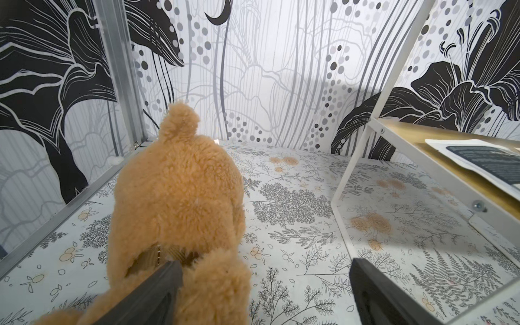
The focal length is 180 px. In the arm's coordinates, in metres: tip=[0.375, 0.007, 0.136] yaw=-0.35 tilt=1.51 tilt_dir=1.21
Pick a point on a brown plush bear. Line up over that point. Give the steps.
Brown plush bear: pixel (177, 217)
Spot straight below the gripper: below the picture
Offset right in the picture ≈ -0.059 m
Offset up in the picture ≈ 0.036 m
Picture right, in the arm's axes = (cos(yaw), sin(yaw)) = (cos(-0.35), sin(-0.35)) = (0.939, -0.343)
Picture up, in the arm's axes = (-sin(yaw), cos(yaw)) = (0.343, 0.939)
Move = offset right · picture right + offset up · picture up = -0.059 · (0.939, -0.343) + 0.036 · (0.343, 0.939) = (-0.043, 0.054) m
Goal = tip + move = (0.375, 0.007) + (-0.043, 0.054) = (0.332, 0.061) m
Distance to move = √((-0.043)² + 0.054²) = 0.069 m
Lined up before moving (within 0.02 m)? 0.069 ≥ 0.02, so no
